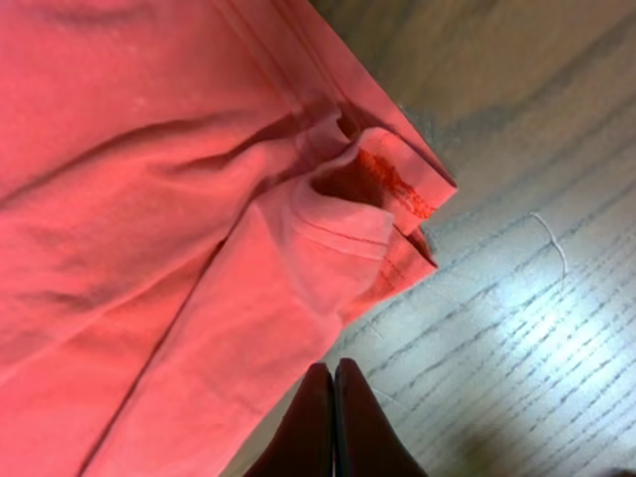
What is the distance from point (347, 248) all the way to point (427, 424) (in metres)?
0.106

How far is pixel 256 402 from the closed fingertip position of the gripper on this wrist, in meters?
0.138

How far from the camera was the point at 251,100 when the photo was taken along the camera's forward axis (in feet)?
0.582

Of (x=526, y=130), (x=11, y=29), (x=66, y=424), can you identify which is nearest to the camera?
(x=526, y=130)

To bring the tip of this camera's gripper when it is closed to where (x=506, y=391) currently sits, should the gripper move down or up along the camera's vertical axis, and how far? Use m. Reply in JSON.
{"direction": "down", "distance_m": 0.037}

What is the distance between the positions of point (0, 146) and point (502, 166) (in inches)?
8.89

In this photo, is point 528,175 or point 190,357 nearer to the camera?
point 528,175

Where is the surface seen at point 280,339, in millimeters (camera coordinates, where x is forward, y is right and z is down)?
(204, -18, 48)

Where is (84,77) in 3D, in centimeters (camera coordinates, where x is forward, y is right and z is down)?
(18.6, -10.1, -6.9)

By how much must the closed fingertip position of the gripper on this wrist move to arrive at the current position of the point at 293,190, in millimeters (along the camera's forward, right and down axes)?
(83, -12, -54)

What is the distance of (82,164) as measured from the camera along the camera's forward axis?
0.197 m

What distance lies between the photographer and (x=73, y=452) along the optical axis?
0.254 m

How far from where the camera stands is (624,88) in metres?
0.151

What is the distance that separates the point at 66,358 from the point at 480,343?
0.212 m

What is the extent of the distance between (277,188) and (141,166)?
0.062 meters

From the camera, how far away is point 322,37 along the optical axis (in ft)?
0.545

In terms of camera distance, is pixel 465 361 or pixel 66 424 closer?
pixel 465 361

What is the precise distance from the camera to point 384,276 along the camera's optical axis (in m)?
0.184

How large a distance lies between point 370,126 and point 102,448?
23.0cm

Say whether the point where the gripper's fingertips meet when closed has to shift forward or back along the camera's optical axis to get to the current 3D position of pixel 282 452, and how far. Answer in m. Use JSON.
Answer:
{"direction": "back", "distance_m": 0.037}

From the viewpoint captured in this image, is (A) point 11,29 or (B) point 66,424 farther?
(B) point 66,424

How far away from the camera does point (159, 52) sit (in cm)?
17.8

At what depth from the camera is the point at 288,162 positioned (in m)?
0.179

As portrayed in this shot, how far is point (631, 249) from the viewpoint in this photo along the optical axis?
16.8 cm

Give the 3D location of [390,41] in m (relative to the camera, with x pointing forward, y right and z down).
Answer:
(0.163, 0.028, -0.075)

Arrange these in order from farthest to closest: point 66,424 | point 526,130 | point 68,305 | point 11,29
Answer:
point 66,424 > point 68,305 > point 11,29 > point 526,130

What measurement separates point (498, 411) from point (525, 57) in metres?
0.157
